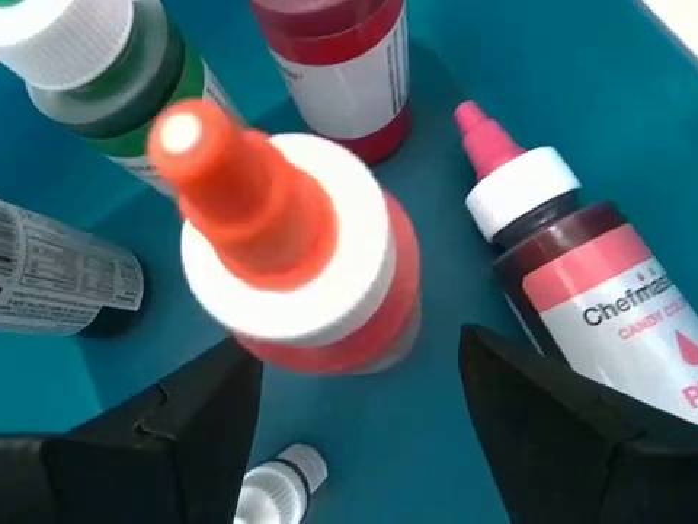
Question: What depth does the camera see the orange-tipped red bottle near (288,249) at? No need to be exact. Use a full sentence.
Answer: The range from the camera to the orange-tipped red bottle near (288,249) is 5 centimeters.

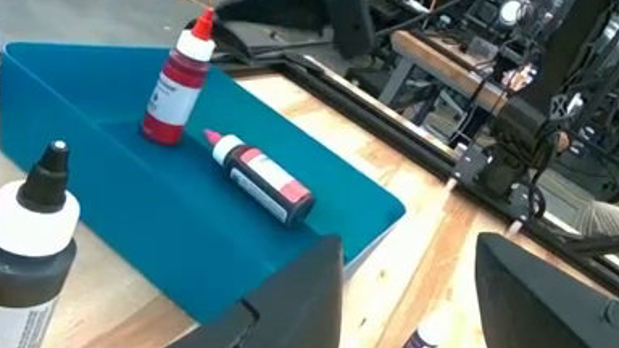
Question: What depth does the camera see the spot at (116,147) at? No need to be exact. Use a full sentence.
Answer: The range from the camera to the spot at (116,147) is 31 centimeters.

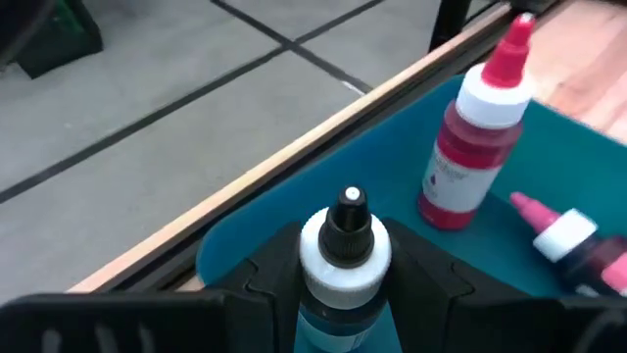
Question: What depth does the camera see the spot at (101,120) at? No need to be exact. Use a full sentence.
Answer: The range from the camera to the spot at (101,120) is 164 centimeters.

